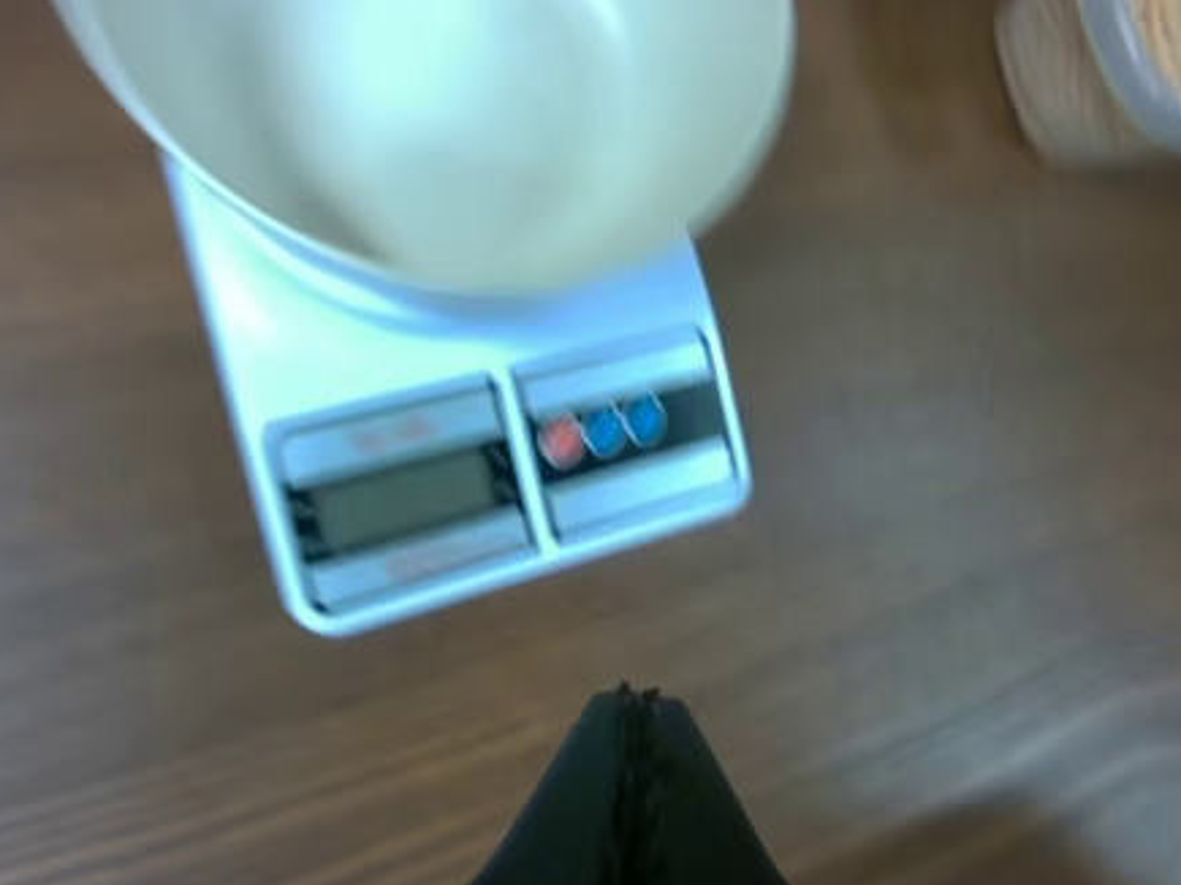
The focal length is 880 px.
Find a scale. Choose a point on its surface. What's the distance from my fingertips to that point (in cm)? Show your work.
Where the fingertips would meet: at (640, 737), depth ≈ 9.5 cm
Scale: at (487, 441), depth ≈ 26.9 cm
Forward = object depth - fingertip depth = 26.9 - 9.5 = 17.4 cm
Right of the fingertips ≈ -4.8 cm
Down from the fingertips ≈ -2.9 cm
Distance = √(forward² + right² + down²) = √(17.4² + (-4.8)² + (-2.9)²) = 18.3 cm
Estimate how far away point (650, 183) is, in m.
0.24
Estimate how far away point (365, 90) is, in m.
0.26
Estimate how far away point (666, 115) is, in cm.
25.6
